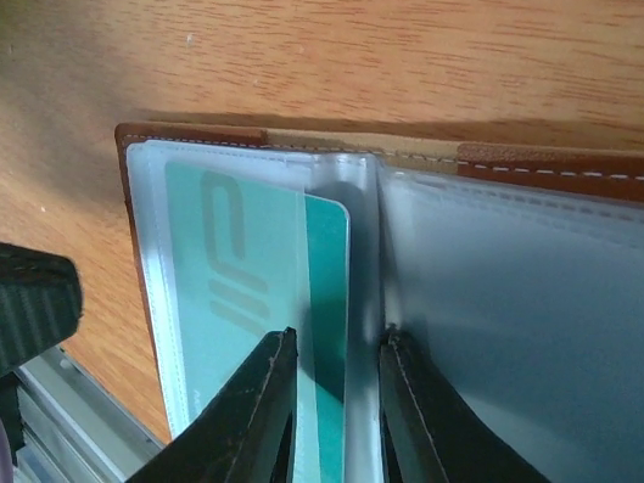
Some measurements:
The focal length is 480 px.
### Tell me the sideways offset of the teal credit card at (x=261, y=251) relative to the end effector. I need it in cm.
1.6 cm left

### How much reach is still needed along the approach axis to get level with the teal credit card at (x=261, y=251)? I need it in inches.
around 0.5 in

